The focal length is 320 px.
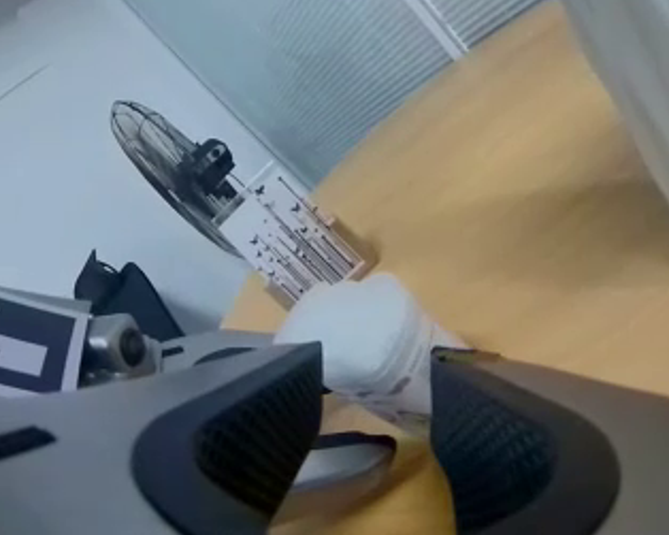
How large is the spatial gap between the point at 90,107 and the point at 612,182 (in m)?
1.99

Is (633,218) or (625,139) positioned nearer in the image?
(633,218)

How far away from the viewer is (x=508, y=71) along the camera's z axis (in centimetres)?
38.1

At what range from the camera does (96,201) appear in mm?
1374

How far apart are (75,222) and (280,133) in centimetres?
109.3

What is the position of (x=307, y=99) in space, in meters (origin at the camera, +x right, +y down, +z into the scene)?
(-0.122, -0.678, 1.188)

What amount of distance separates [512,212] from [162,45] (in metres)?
1.94

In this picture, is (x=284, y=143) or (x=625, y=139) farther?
(x=284, y=143)

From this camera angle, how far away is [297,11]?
863 millimetres

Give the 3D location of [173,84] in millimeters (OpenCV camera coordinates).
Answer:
(-873, -906, 1422)

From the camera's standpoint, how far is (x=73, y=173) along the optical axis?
132.8cm

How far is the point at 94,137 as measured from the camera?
4.407 ft

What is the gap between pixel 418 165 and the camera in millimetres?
410

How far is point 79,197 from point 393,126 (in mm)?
1524

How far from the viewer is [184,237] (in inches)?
59.44

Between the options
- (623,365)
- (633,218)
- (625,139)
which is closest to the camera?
(623,365)

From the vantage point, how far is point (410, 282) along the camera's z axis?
25.6cm
